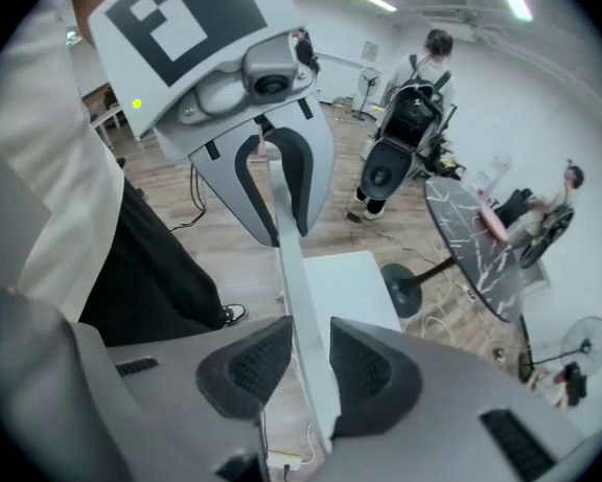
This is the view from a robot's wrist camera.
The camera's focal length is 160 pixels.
viewer distance to the surface at (334,238): 1.21 metres
the surface at (351,186) or the surface at (366,225) in front: The surface at (366,225)
estimated depth of the surface at (310,113): 0.10 metres
the surface at (208,217)/the surface at (399,227) closer to camera: The surface at (208,217)
